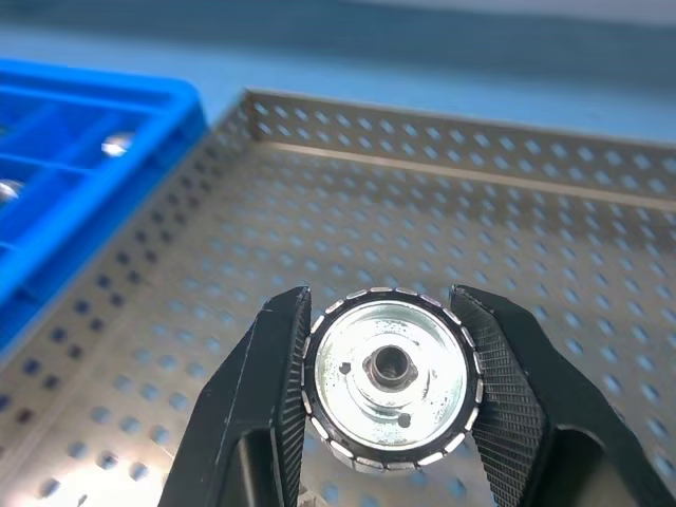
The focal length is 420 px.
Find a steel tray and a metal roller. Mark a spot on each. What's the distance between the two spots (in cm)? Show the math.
Steel tray: pixel (590, 263), depth ≈ 23.4 cm
Metal roller: pixel (390, 376), depth ≈ 8.1 cm
Gap in the image plane ≈ 13.6 cm
Depth gap = 23.4 - 8.1 = 15.3 cm
Total distance = √(gap in the image plane² + depth gap²) = √(13.6² + 15.3²) = 20.5 cm
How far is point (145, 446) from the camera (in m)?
0.185
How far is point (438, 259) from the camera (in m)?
0.244
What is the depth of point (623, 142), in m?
0.237
